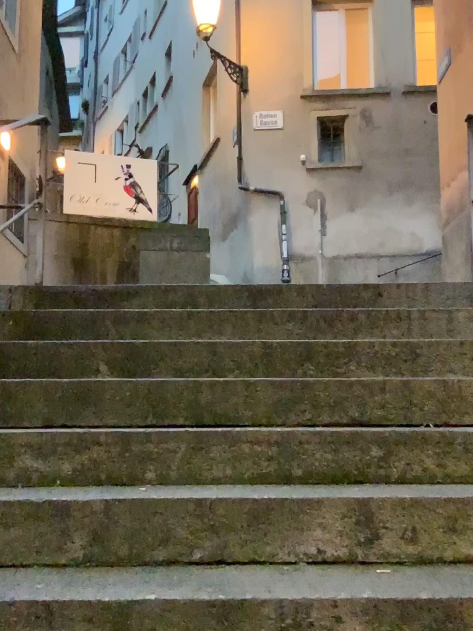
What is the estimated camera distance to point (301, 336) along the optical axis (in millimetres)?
3070

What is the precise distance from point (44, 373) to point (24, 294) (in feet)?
3.36

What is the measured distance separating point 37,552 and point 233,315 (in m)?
1.73

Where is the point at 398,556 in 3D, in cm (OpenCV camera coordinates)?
(40, 59, 178)

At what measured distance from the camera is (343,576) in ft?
5.34

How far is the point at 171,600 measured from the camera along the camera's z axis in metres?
1.49

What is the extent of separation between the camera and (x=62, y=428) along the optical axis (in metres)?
2.34

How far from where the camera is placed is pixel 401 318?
3.18 meters

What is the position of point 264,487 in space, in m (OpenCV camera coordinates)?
(0.08, 0.46, 1.96)

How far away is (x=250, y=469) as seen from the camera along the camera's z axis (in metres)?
2.07

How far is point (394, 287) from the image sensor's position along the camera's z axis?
3384mm

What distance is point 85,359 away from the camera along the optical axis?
2859mm

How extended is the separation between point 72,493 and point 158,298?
5.91 feet

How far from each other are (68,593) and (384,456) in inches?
39.6

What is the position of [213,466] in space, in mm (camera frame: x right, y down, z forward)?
(-68, 436, 2092)

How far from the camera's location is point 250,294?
366cm

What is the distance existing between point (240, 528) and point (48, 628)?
1.75 ft
